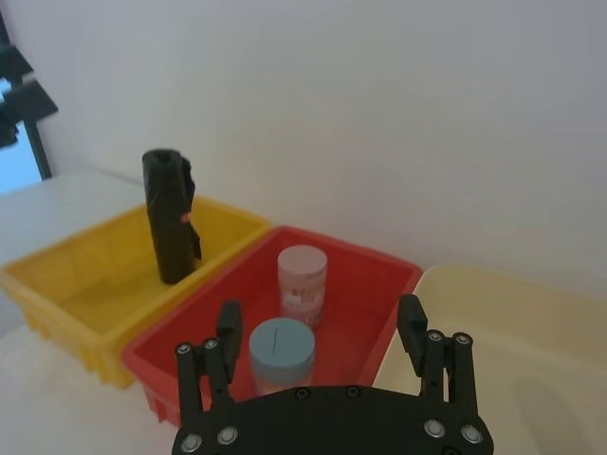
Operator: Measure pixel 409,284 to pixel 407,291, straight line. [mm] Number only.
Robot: 13
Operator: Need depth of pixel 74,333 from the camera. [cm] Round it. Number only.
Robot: 31
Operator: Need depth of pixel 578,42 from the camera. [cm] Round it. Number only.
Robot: 32
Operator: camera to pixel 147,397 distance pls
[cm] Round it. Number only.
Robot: 30
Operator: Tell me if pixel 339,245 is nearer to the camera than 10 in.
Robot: No
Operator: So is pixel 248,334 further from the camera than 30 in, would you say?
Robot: No
